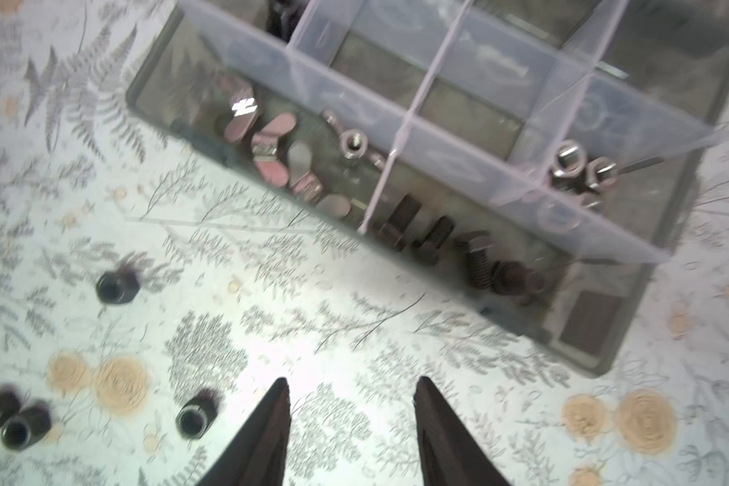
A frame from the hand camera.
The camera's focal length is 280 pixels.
1. Compared with the silver domed nut near (600, 168), which side edge of the frame is the black nut near (27, 427) closer to, left or right?
left
2. Would the black nut near (27, 427) mostly fit inside a crop of the image's right half?
no
